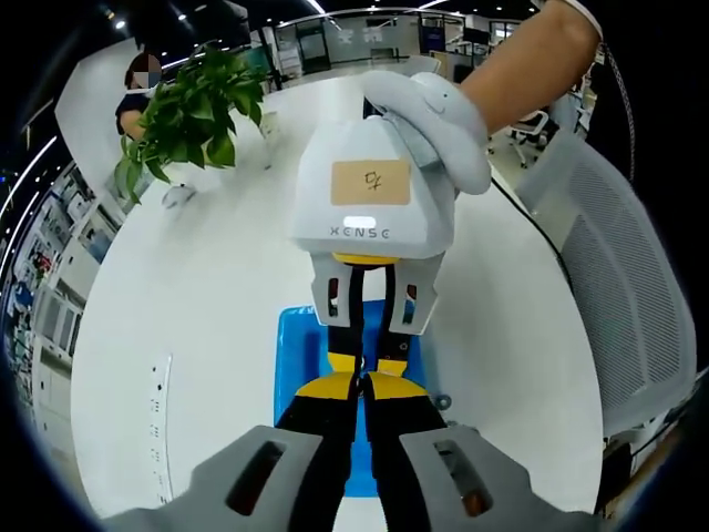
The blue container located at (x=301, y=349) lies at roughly 22.3 centimeters from the camera.
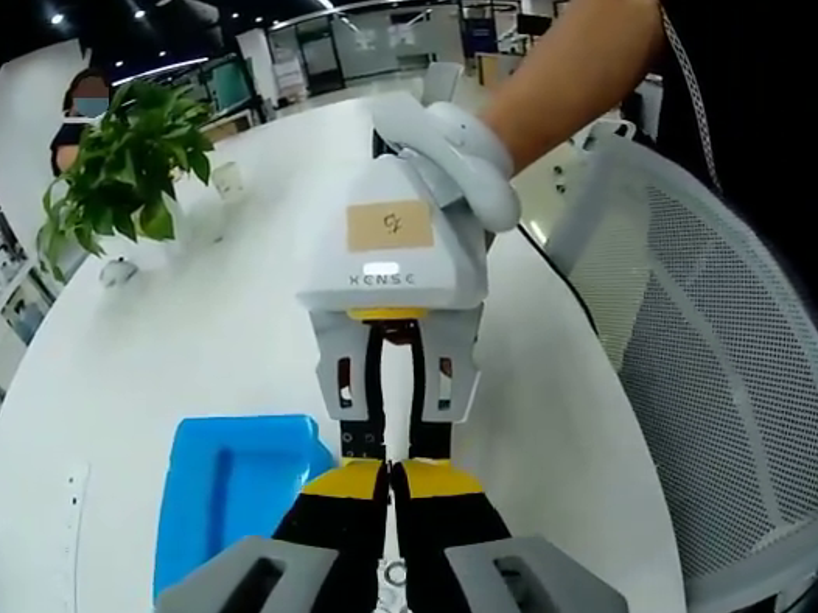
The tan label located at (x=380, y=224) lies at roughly 9.5 centimeters from the camera.
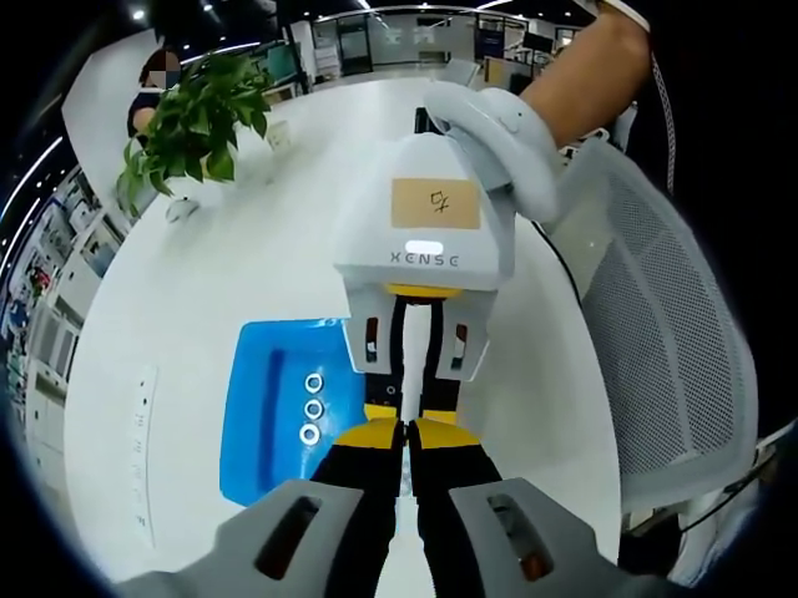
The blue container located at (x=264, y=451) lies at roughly 19.5 centimeters from the camera.
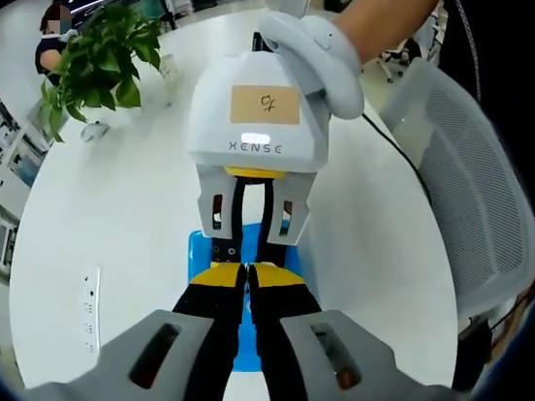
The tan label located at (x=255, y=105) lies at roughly 7.5 centimeters from the camera.
